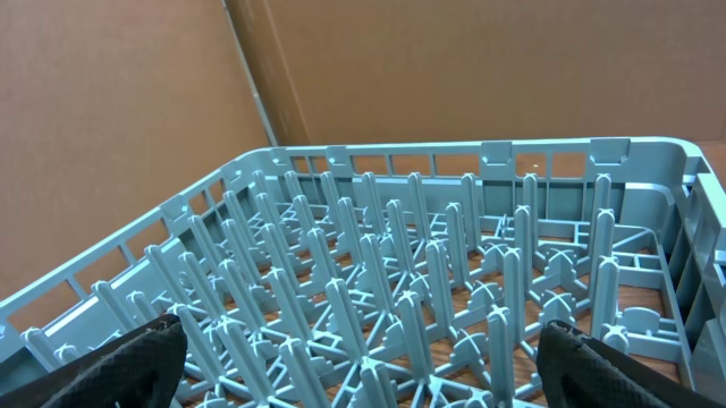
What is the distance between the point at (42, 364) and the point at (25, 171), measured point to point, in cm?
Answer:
Straight line: 22.9 centimeters.
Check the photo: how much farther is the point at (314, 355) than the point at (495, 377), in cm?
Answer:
That's about 8.1 centimeters.
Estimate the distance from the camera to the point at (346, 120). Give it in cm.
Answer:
Depth: 71.1 centimeters.
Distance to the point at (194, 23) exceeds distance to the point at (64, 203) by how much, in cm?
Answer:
The gap is 17.4 centimeters.
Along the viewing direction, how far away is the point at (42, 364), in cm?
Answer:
Roughly 31.2 centimeters.
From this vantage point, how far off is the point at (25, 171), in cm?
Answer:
Looks like 41.4 centimeters.
